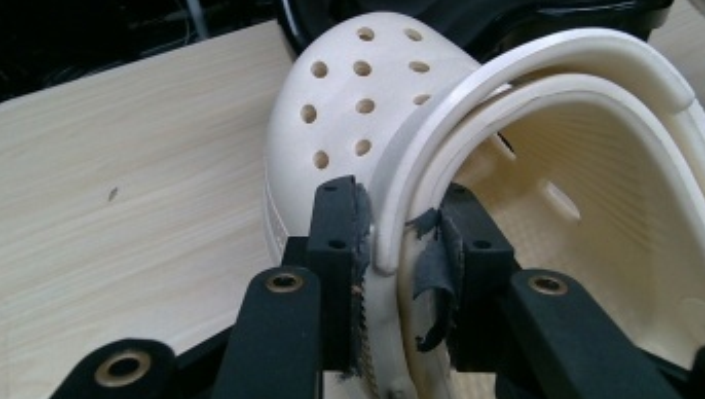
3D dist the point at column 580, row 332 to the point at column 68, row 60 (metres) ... 2.054
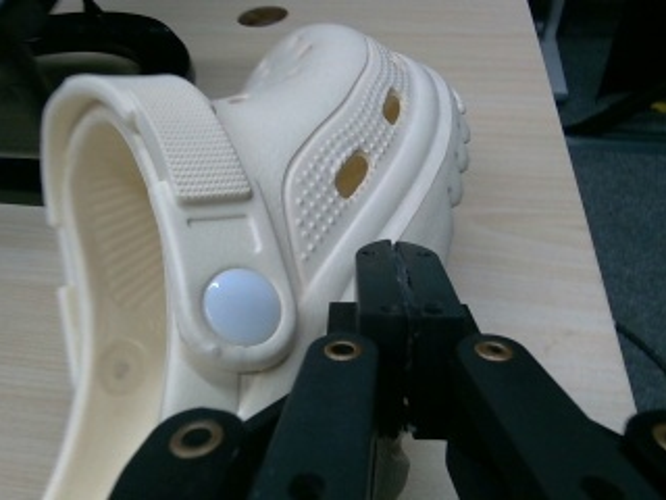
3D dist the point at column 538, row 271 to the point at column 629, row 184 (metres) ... 1.111
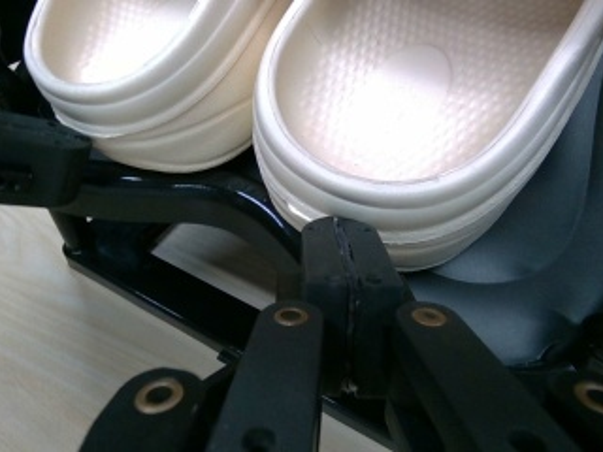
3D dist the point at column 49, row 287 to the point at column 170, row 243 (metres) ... 0.076
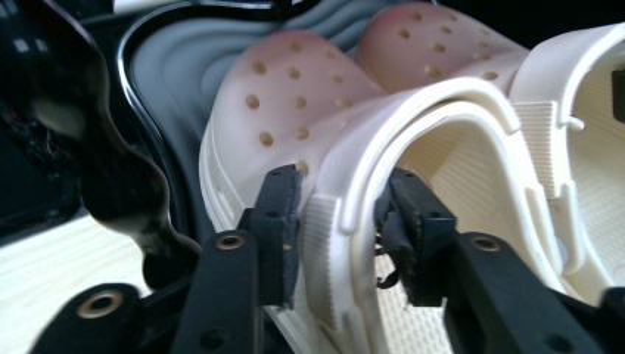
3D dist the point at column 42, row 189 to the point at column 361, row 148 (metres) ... 1.553
